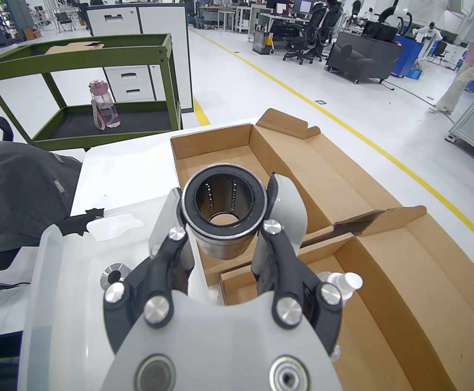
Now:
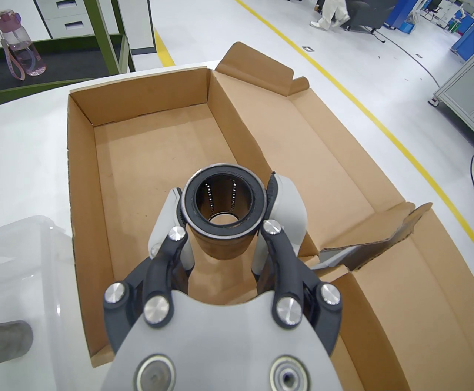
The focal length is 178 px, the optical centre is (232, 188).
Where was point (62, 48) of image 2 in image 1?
[132, 109]
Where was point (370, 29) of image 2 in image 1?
[378, 79]
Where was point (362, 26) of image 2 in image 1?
[370, 78]
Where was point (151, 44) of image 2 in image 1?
[190, 106]
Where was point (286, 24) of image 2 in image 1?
[300, 84]
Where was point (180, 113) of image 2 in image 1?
[231, 152]
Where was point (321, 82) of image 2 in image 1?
[335, 128]
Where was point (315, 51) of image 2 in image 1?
[327, 103]
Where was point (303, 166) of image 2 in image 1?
[319, 181]
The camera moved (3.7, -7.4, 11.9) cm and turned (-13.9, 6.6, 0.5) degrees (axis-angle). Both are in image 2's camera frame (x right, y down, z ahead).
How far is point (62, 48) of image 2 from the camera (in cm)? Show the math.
Match in image 1: (132, 109)
Lens distortion: too large to triangulate
Depth ≈ 67.4 cm
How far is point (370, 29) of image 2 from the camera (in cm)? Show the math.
Match in image 1: (378, 79)
Lens distortion: too large to triangulate
Depth ≈ 249.5 cm
